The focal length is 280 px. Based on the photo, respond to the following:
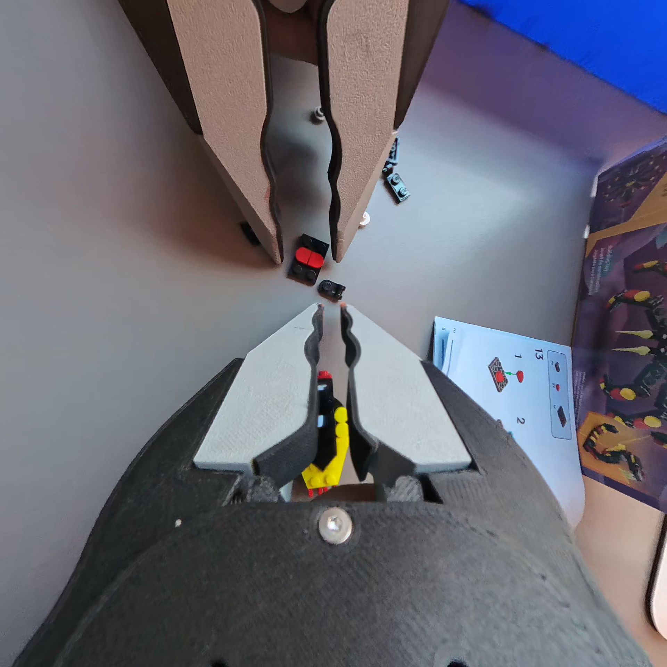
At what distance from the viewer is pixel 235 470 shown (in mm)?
63

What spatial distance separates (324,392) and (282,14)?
15.9 cm

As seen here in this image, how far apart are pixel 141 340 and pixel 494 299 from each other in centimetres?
20.7

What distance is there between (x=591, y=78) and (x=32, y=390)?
0.39m

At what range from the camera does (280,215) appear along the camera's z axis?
0.15 meters

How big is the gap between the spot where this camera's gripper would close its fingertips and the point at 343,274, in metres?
0.02

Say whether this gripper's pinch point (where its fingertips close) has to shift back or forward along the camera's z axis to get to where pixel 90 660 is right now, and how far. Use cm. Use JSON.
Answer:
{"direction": "back", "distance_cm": 11.6}

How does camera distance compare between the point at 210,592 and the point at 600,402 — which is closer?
the point at 210,592

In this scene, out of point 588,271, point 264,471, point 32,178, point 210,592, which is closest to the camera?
point 210,592

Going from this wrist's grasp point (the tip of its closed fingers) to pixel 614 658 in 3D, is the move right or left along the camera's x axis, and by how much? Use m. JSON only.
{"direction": "right", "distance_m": 0.040}

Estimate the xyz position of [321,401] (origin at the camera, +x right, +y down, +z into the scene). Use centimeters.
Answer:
(-0.6, 3.5, 14.5)

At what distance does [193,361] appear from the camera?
14.7 centimetres

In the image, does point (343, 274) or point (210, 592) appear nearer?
point (210, 592)

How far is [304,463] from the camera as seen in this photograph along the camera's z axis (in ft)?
0.25

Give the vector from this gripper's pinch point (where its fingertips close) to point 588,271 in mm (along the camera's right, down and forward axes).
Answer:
(171, -28, 35)

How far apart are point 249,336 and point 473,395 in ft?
0.43

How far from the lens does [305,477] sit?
0.14m

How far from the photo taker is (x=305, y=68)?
159 mm

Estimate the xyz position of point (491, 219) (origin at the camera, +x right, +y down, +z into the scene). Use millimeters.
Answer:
(102, -73, 180)

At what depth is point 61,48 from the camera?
0.448 feet

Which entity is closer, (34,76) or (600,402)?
(34,76)

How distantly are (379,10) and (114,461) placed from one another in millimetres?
210

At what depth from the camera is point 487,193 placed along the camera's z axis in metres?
0.18

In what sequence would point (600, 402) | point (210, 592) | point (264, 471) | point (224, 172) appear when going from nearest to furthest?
point (210, 592)
point (264, 471)
point (224, 172)
point (600, 402)

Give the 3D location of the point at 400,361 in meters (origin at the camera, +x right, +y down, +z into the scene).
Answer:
(0.023, 0.010, 0.095)

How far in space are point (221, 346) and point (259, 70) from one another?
0.379 feet

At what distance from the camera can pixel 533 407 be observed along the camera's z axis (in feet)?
0.56
